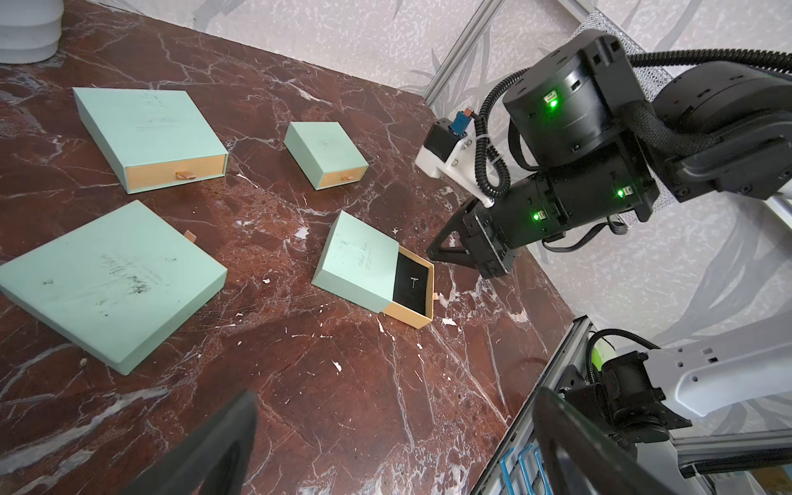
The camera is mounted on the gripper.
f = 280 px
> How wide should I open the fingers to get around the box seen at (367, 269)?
roughly 96mm
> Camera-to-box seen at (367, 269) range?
roughly 336mm
